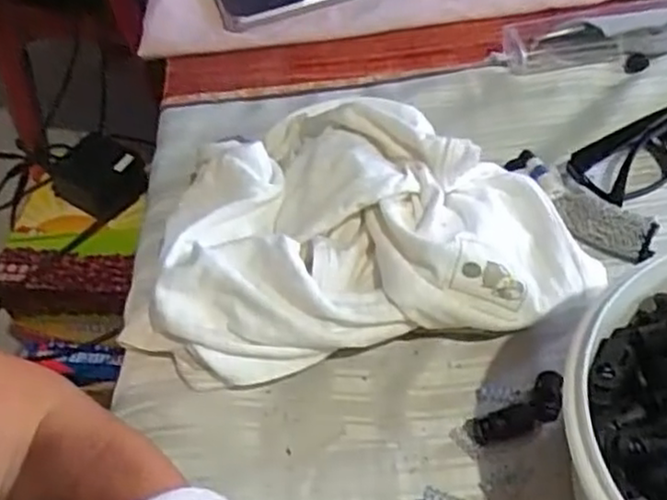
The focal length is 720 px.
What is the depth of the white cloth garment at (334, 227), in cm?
38.8
